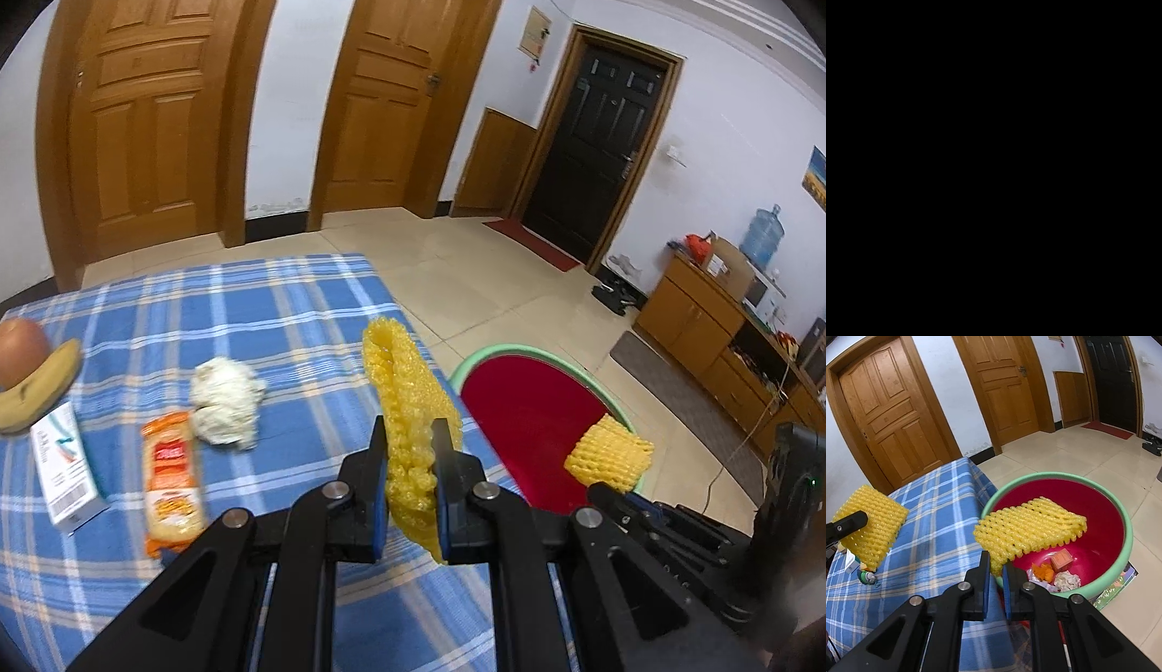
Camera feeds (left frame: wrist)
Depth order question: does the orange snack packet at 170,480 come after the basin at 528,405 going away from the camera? No.
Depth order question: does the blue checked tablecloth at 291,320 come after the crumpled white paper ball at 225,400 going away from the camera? Yes.
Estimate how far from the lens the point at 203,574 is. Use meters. Roughly 0.045 m.
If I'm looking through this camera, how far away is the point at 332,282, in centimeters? That's 36.6 cm.
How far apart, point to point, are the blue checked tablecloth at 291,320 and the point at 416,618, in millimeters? 271 mm
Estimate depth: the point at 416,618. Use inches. Close to 5.5 in.
